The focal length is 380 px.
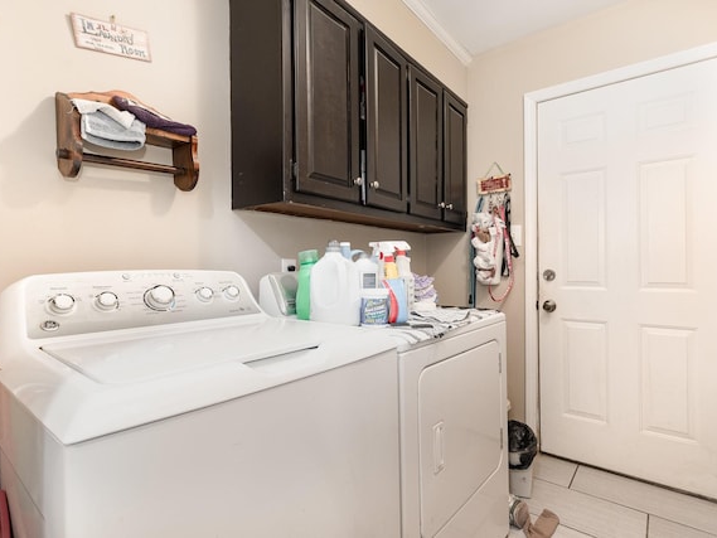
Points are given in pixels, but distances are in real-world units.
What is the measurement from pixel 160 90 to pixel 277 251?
2.33 ft

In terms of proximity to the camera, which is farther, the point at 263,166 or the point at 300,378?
the point at 263,166

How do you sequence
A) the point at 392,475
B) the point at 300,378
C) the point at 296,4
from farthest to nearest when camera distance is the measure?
the point at 296,4 > the point at 392,475 > the point at 300,378

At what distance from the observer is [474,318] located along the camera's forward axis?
1.50m

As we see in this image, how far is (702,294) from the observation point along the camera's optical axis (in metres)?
1.90

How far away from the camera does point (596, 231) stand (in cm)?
218

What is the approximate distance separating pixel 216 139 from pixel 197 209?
0.28m

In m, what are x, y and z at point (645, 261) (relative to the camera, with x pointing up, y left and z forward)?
(0.04, -1.56, 2.04)

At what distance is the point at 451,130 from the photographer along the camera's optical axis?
2.37 m

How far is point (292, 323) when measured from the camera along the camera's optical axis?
3.93 ft

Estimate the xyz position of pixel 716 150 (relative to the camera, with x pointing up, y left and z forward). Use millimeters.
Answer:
(588, -1777, 1862)

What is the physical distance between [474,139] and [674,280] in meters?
1.43

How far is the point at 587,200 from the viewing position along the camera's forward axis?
2210 millimetres

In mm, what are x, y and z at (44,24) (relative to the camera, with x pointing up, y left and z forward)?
(667, 855, 1057)

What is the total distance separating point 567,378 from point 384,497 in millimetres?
1811

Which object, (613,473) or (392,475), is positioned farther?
(613,473)

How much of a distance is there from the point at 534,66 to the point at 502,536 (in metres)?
2.59

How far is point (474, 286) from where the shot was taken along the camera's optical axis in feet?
8.41

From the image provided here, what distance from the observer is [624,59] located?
211 cm

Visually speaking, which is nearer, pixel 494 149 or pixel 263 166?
pixel 263 166

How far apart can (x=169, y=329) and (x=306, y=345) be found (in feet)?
1.40

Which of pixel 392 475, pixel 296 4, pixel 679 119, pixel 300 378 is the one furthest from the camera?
pixel 679 119

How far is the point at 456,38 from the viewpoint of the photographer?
2.44 metres
